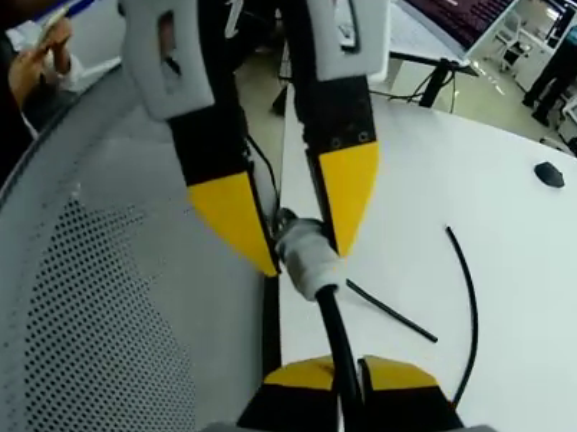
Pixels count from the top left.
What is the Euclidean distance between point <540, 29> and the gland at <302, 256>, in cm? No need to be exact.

658

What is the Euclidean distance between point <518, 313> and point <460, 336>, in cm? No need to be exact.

12

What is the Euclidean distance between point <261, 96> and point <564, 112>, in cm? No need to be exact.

259

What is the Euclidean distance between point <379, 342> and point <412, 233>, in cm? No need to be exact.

16

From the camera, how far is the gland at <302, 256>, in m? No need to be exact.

0.11

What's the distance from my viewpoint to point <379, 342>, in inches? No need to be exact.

11

